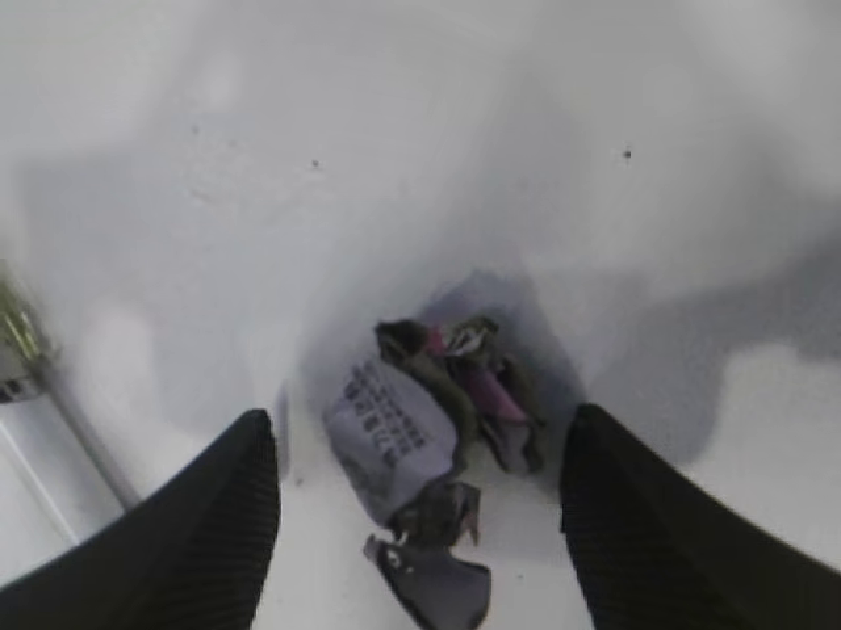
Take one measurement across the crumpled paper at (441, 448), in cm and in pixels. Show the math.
Real span ≈ 4.5 cm
Opposite edges: (401, 320), (488, 594)
Span in pixels = √((488 - 401)² + (594 - 320)²) = 287 px
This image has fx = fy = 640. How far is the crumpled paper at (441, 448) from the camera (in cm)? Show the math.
Distance = focal length · real span / span in pixels = 640 · 4.5 / 287 = 10.0 cm
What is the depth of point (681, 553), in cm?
7.3
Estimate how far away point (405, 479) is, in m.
0.101
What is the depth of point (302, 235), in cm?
11.7
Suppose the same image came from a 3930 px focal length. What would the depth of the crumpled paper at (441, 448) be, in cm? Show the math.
Distance = focal length · real span / span in pixels = 3930 · 4.5 / 287 = 61.6 cm
